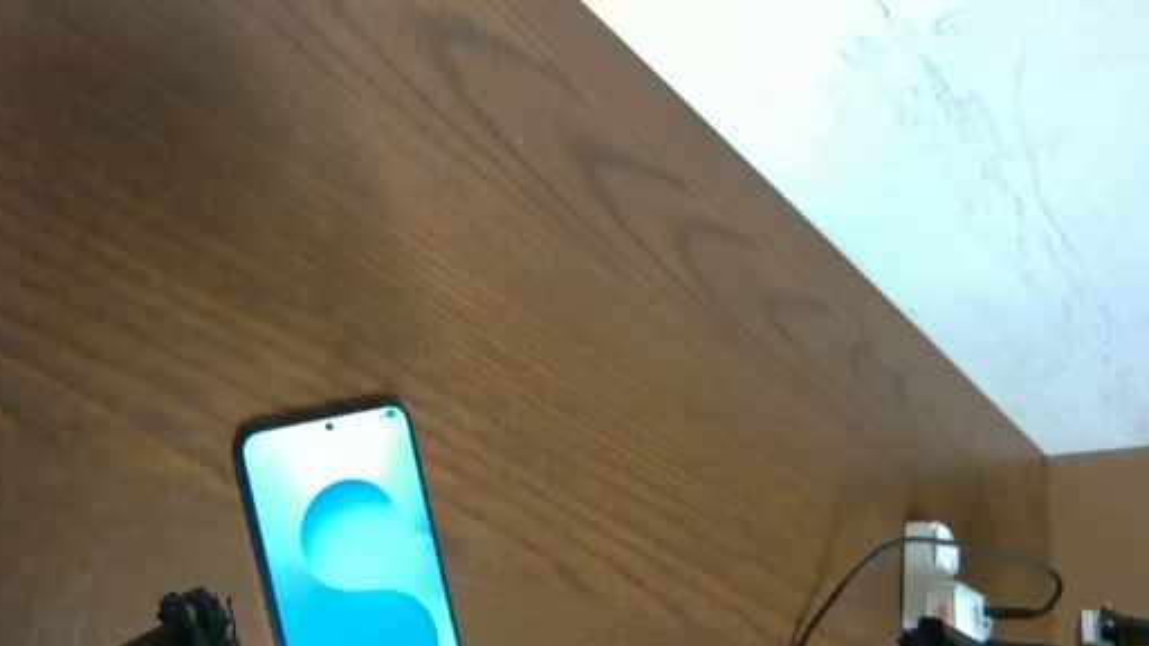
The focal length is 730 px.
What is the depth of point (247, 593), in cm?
27.5
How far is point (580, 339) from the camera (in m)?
0.413
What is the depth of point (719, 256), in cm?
52.1
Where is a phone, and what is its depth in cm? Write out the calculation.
Location: (326, 460)
Endpoints: (272, 621), (445, 583)
Size in pixels = sqrt((445 - 272)^2 + (621 - 583)^2) = 177 px
True size: about 7.3 cm
Depth = focal length * true size / size in pixels = 730 * 7.3 / 177 = 30.1 cm
